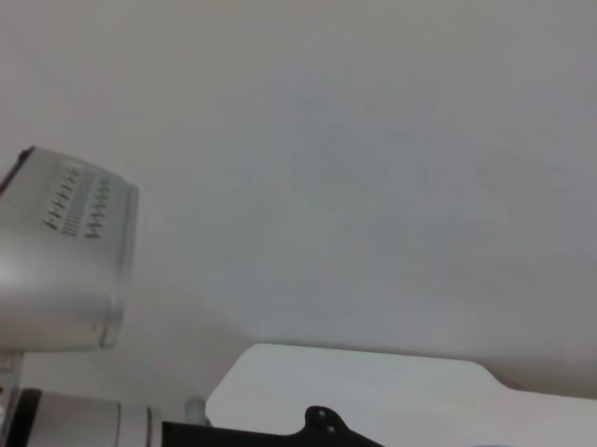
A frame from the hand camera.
checking depth order, the spot at (315, 314) or the spot at (326, 115) nearer the camera?
That's the spot at (326, 115).
how about the spot at (124, 158), is it farther than 240 millimetres from the camera
Yes or no?
Yes.
Along the viewing direction, how far away is the spot at (434, 279) (millimeters)?
The depth is 445 millimetres.
i need the depth for the spot at (218, 40)
Use millimeters.
Approximately 385 millimetres.
Length of the straight line joining the spot at (434, 279) and the spot at (25, 27) (millimeters)?
About 415 millimetres apart.
Estimate the distance from the camera to the spot at (25, 27). Use millimeters.
Around 503 millimetres.
